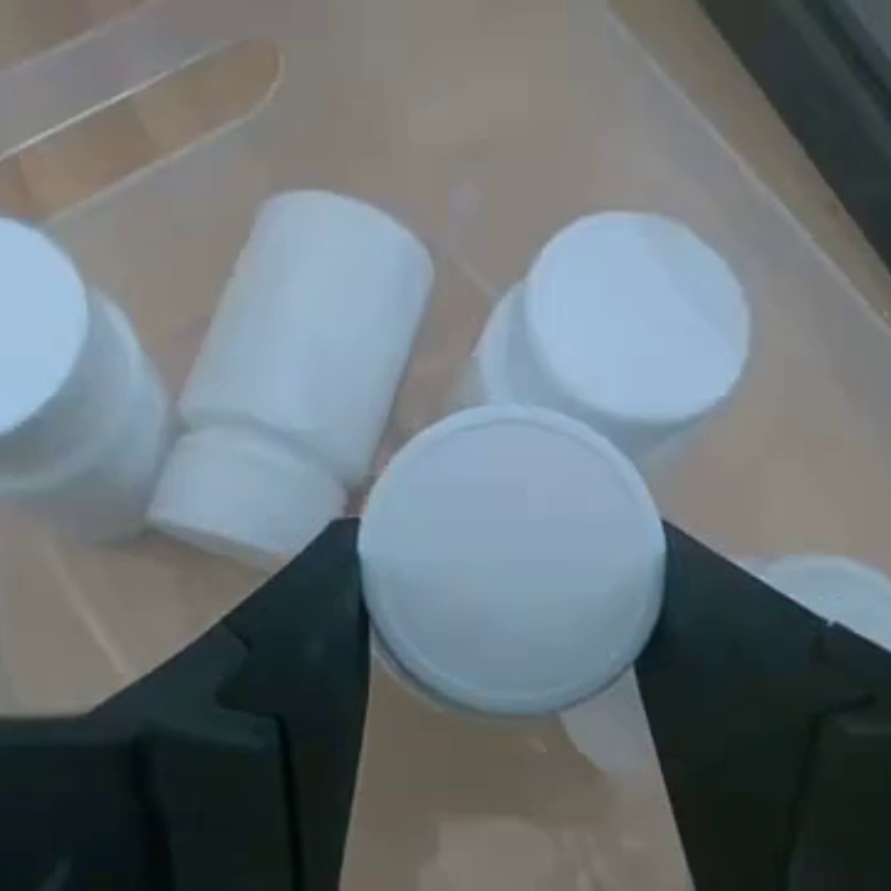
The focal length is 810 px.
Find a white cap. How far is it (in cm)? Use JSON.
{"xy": [511, 530], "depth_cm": 9.1}
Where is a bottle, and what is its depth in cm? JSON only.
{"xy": [300, 362], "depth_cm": 15.3}
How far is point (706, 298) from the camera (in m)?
0.13
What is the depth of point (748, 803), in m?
0.07
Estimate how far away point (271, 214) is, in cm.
16.1
